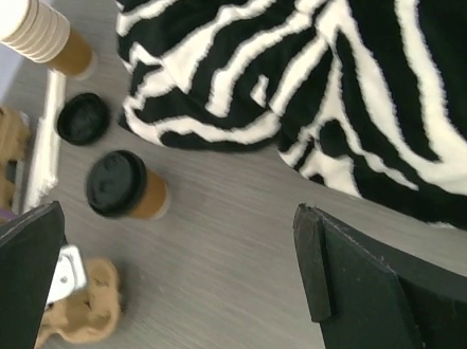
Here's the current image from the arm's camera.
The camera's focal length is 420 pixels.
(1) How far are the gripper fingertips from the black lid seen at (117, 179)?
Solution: 14.4 inches
